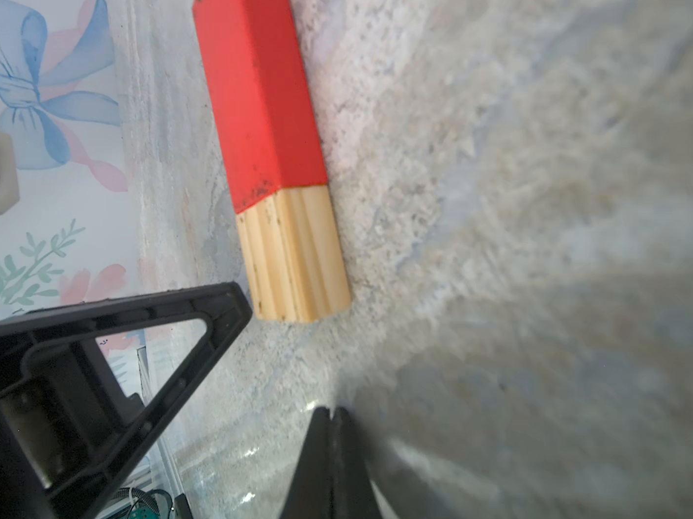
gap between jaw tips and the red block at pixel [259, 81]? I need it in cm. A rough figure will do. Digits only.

9

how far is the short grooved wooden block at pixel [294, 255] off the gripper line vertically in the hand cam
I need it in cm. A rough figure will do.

up 5

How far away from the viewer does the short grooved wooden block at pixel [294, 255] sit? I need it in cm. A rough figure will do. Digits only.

8

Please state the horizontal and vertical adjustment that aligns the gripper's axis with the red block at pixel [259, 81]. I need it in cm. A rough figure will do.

left 2, then up 8

